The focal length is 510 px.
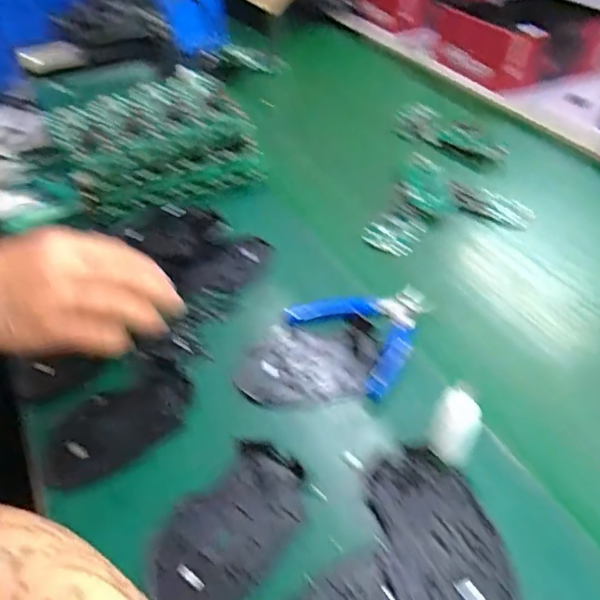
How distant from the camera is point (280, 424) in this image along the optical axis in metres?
0.382

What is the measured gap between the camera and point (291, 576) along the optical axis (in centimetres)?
30.8

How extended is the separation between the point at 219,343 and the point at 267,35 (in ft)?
2.780

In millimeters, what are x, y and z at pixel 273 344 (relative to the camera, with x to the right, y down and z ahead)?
(-22, 38, 434)

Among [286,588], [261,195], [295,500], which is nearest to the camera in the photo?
[286,588]

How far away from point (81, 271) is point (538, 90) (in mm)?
769

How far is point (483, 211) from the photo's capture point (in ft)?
1.857

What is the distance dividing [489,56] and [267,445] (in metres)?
0.739

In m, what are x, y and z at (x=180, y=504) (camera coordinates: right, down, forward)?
(-0.080, 0.138, 0.349)

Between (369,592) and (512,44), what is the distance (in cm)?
75.8

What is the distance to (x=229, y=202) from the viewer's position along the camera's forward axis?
0.617 metres

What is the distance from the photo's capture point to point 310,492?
0.345 meters

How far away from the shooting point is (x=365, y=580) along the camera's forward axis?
30.2 cm

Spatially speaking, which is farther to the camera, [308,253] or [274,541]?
[308,253]

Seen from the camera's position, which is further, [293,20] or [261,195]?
[293,20]

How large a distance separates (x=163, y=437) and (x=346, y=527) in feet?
0.497

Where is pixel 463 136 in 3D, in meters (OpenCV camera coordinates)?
(0.227, -0.226, 0.685)

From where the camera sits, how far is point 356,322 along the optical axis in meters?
0.435

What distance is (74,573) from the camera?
0.266 m

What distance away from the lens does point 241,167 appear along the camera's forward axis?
1.966 ft

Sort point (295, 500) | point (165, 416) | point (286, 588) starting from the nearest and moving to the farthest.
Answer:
point (286, 588), point (295, 500), point (165, 416)

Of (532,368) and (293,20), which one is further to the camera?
(293,20)
